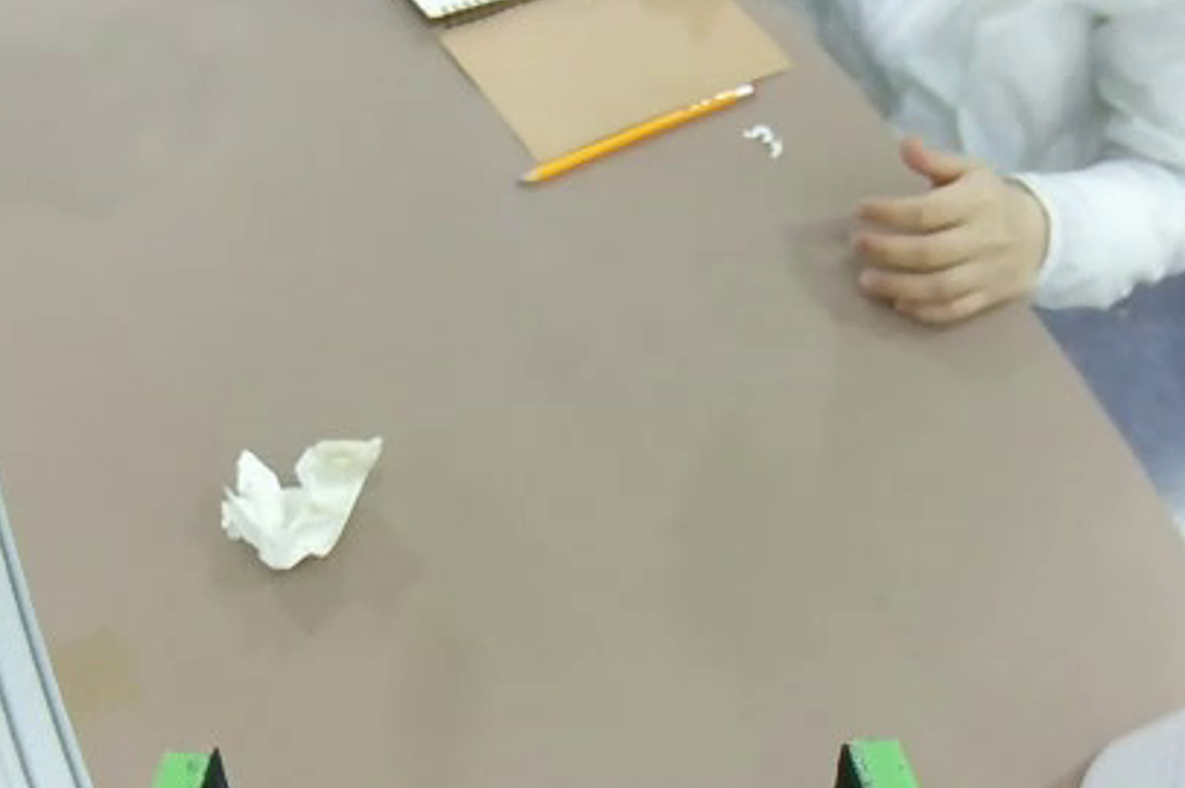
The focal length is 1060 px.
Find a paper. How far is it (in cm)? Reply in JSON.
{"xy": [293, 523], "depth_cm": 49.7}
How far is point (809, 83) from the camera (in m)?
0.679
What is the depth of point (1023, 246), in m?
0.579
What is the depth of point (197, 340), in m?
0.551
